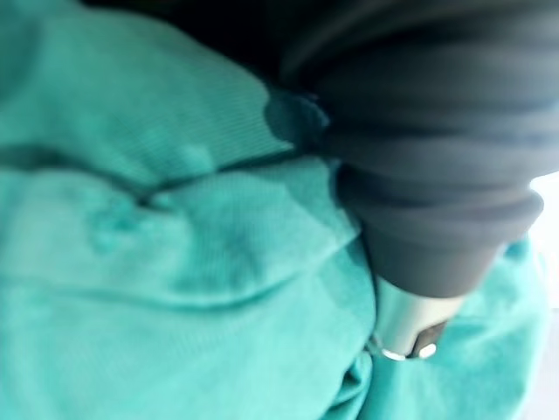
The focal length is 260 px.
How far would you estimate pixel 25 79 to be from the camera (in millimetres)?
70

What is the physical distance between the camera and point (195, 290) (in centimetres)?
6.4

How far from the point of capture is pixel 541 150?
0.062 metres

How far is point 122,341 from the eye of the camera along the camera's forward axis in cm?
6.0

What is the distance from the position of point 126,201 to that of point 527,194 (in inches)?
4.00

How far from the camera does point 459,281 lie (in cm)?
7.9

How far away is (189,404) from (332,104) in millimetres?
96

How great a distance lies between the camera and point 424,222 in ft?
0.222

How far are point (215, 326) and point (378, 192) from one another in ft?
0.179

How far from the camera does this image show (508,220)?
0.068 m

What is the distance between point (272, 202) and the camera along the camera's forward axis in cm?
6.8

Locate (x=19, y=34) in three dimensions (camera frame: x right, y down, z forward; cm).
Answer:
(-7.1, -4.9, 6.9)

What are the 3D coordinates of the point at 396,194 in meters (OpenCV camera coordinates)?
(0.029, -0.006, 0.069)

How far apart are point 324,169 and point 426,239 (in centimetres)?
3.3

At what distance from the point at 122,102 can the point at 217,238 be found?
0.049 meters

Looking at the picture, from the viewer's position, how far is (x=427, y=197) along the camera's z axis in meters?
0.067

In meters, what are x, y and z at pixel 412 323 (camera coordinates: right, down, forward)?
(0.041, 0.034, 0.087)

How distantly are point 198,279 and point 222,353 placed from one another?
0.067ft
